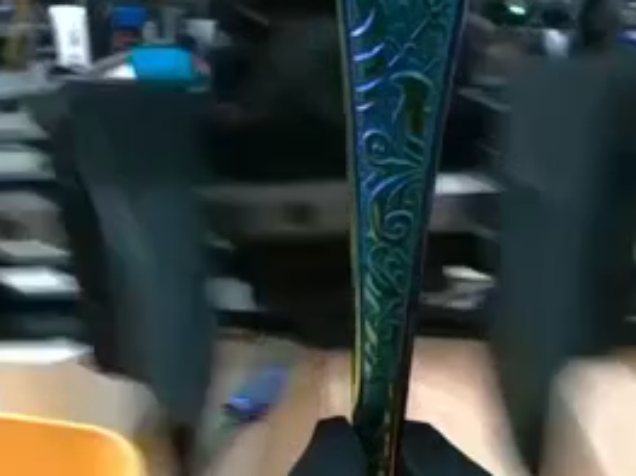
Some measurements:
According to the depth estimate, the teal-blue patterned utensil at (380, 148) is 9 centimetres from the camera.
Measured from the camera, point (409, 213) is 9 centimetres away.
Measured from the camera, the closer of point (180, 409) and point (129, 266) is point (180, 409).
